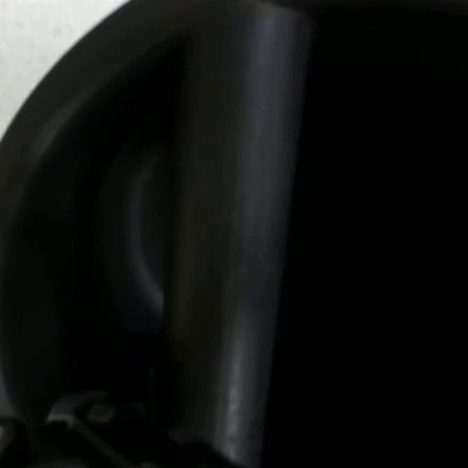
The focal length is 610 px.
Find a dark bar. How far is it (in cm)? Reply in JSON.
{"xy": [250, 45], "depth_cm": 11.5}
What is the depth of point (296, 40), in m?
0.117
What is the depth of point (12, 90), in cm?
26.0
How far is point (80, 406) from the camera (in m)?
0.116
